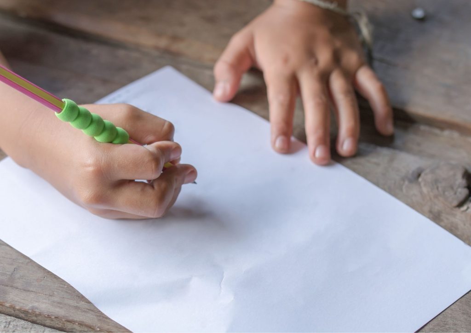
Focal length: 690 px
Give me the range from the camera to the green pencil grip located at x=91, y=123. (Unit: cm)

About 35 centimeters

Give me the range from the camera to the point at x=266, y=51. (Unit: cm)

About 49 centimeters

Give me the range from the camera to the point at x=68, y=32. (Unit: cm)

About 52 centimeters

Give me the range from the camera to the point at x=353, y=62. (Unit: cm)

About 49 centimeters

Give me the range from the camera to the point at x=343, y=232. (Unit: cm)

About 40 centimeters

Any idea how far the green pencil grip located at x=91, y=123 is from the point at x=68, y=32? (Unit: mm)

About 197 millimeters

